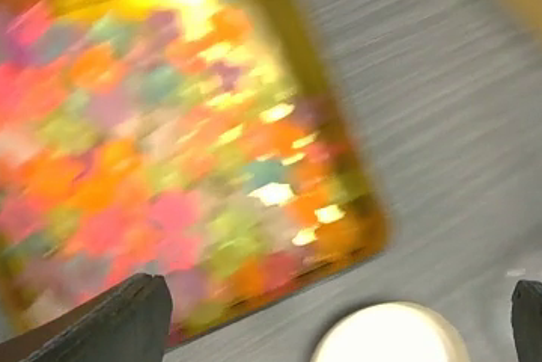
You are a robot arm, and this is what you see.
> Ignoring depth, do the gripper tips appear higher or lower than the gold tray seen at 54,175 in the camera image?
lower
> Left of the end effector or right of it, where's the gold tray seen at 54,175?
left
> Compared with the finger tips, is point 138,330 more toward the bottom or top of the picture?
bottom
